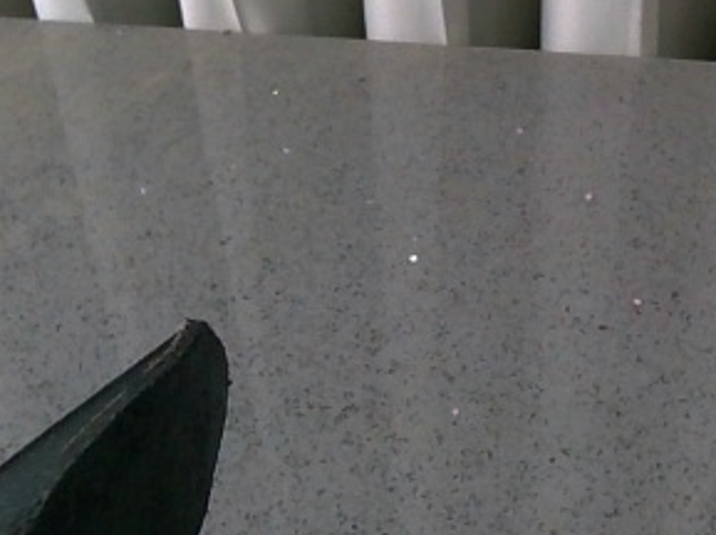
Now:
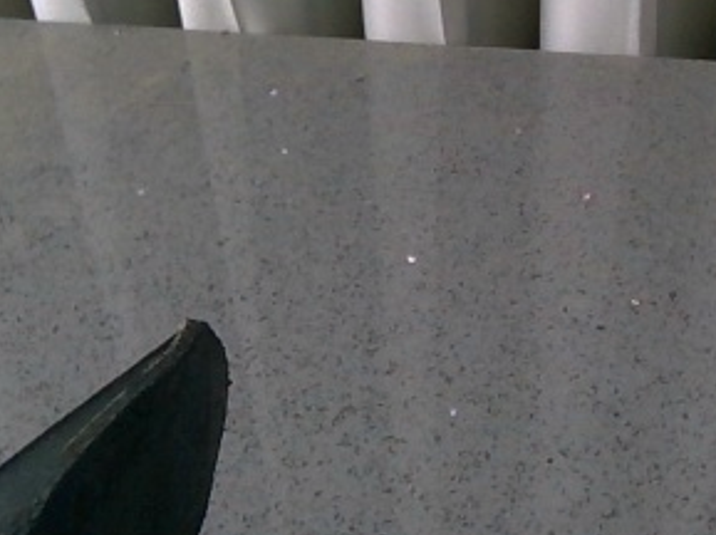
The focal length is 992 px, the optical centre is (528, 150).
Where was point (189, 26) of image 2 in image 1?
[191, 25]
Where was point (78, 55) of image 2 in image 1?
[80, 54]
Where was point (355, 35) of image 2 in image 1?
[357, 35]
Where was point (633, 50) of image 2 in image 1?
[634, 51]
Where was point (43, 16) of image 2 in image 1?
[45, 14]
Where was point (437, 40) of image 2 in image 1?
[439, 40]
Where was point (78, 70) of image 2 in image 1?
[80, 69]
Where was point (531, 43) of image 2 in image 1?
[533, 43]
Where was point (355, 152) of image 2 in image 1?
[357, 151]
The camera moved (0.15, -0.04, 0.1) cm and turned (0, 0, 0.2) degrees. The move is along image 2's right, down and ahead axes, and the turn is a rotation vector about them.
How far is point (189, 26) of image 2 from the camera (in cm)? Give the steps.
In image 1: (191, 25)
Lens distortion: small
Without the rotation = (191, 25) rotated by (0, 0, -0.2) degrees = (191, 26)
Parallax in x = 191 - 189 = 2 px, too small to triangulate
Depth by eye ≈ 73.3 cm
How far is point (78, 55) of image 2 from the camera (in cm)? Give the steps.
In image 1: (80, 54)
Lens distortion: small
Without the rotation = (80, 54) rotated by (0, 0, -0.2) degrees = (80, 56)
Parallax in x = 80 - 78 = 2 px, too small to triangulate
Depth by eye ≈ 69.8 cm
